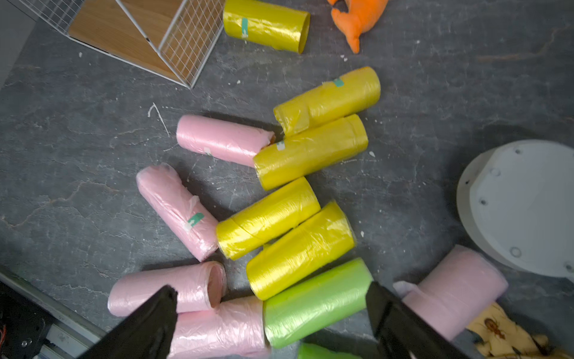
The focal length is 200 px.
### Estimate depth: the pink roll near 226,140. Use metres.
0.27 m

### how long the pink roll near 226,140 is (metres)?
0.12 m

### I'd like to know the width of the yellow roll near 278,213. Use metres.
0.05 m

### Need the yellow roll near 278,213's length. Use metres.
0.13 m

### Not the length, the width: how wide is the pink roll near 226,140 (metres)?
0.05 m

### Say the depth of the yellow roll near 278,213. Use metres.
0.25 m

